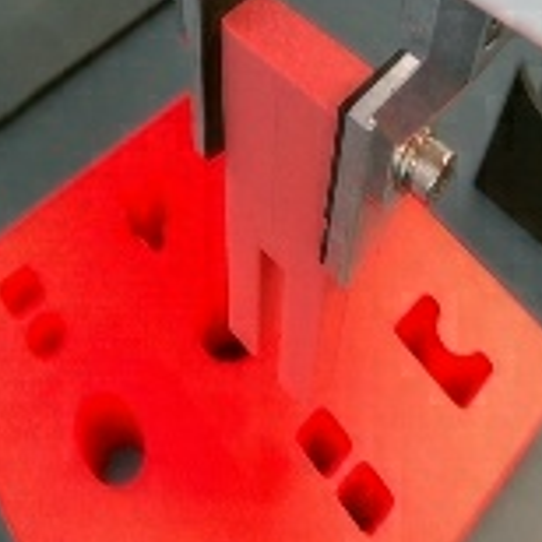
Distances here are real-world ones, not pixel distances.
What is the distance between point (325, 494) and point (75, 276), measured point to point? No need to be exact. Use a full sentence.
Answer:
Measured in 3D, the distance from point (325, 494) to point (75, 276) is 14 cm.
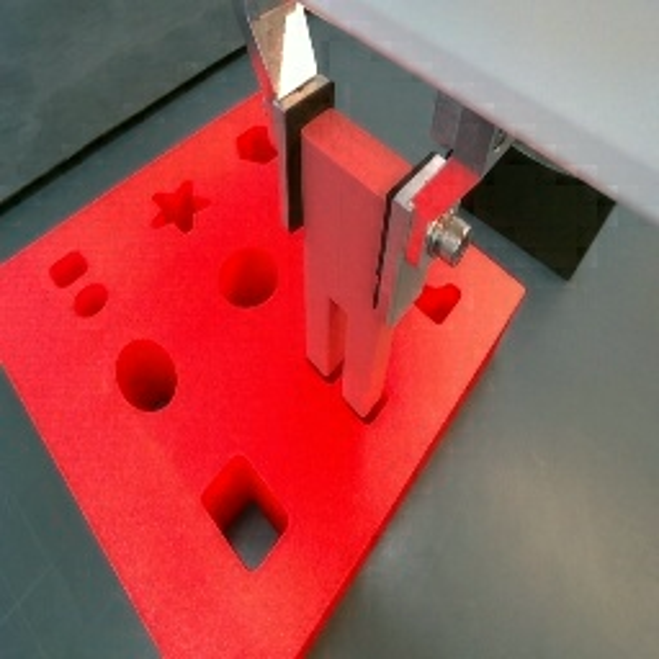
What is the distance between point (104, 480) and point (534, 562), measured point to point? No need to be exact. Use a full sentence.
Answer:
Measured in 3D, the distance from point (104, 480) to point (534, 562) is 22 cm.
